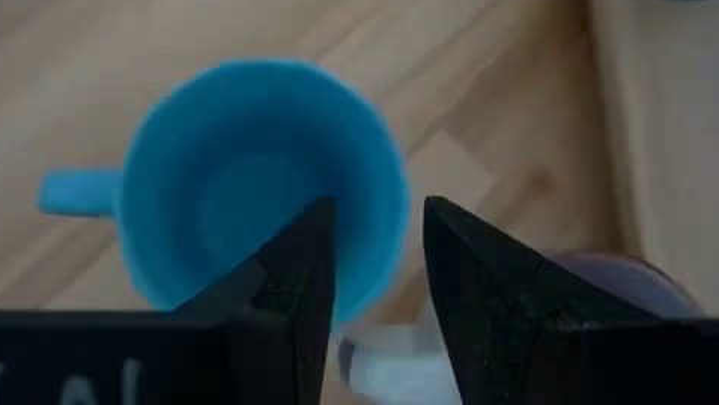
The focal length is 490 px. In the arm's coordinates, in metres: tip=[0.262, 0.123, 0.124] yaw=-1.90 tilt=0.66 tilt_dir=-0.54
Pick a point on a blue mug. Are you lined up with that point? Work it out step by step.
Blue mug: pixel (257, 125)
Going straight down, the gripper lands at: (356, 239)
Gap right in the image ≈ -0.031 m
Gap up in the image ≈ 0.042 m
Image right, in the arm's axes = (cos(yaw), sin(yaw)) = (cos(-1.90), sin(-1.90)) = (-0.323, -0.946)
Image up, in the arm's axes = (-sin(yaw), cos(yaw)) = (0.946, -0.323)
Move = gap right × image right + gap up × image up = -0.031 × (-0.323, -0.946) + 0.042 × (0.946, -0.323) = (0.050, 0.016) m
New position = tip + move = (0.262, 0.123) + (0.050, 0.016) = (0.312, 0.139) m
Length of the move = √(0.050² + 0.016²) = 0.052 m
Lined up (within 0.02 m)? 0.052 ≥ 0.02, so no
